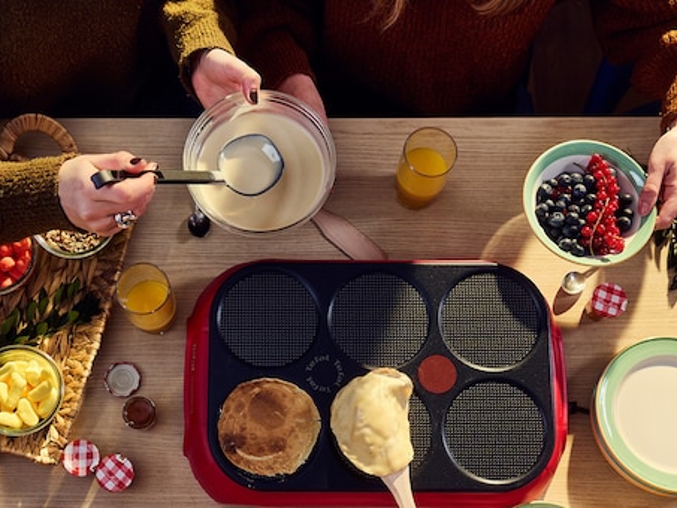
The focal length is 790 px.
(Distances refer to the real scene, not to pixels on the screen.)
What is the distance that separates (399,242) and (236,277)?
0.34 meters

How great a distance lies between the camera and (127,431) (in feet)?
4.54

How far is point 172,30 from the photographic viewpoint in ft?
4.88

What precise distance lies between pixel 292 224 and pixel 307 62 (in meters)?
0.43

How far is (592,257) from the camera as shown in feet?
4.48

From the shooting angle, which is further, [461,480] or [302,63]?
[302,63]

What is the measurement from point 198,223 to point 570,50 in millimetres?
1752

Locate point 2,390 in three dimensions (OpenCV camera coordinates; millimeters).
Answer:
(-565, 230, 1283)

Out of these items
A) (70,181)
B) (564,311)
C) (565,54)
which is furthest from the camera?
(565,54)

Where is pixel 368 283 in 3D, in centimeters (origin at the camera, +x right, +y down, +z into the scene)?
(5, 5, 137)

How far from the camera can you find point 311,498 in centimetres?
127

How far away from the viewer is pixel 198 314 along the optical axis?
136 cm

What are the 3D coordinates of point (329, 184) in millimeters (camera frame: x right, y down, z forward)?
(-16, -120, 1365)

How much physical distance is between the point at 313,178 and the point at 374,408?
1.36 ft

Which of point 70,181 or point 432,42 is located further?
point 432,42

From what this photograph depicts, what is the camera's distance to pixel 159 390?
4.62 feet

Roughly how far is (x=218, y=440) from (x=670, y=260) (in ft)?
2.96

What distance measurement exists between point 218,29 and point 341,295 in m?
0.56

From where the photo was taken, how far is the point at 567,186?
1.42m

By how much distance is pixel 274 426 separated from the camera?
1258 mm

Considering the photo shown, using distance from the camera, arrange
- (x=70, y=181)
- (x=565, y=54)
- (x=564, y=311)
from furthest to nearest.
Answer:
(x=565, y=54)
(x=564, y=311)
(x=70, y=181)

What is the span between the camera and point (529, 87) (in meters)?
2.67

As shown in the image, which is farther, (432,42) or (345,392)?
(432,42)
